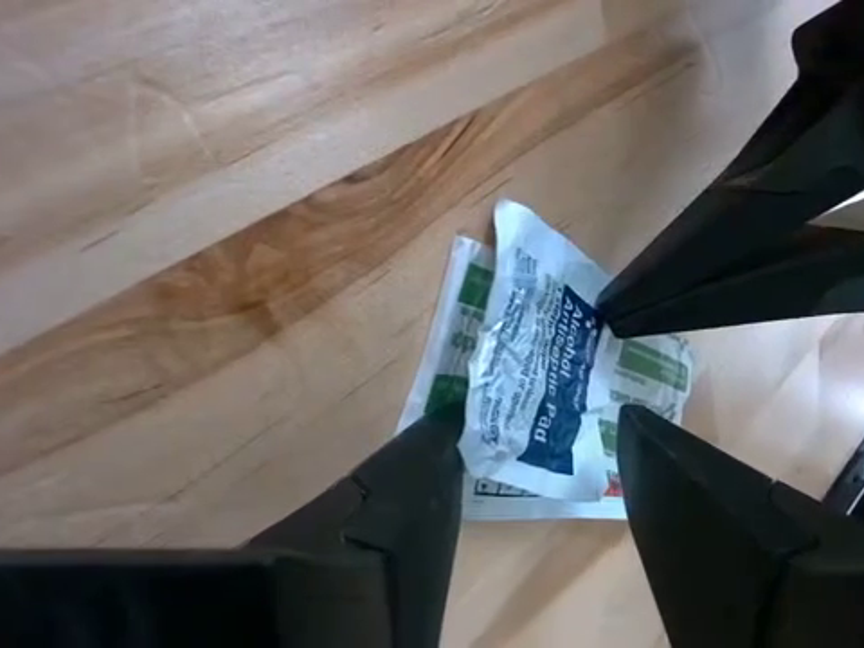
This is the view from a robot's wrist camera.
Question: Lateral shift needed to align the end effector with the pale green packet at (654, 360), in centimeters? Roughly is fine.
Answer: right by 3 centimeters

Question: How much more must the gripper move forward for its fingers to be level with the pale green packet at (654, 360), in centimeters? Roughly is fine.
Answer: ~4 centimeters

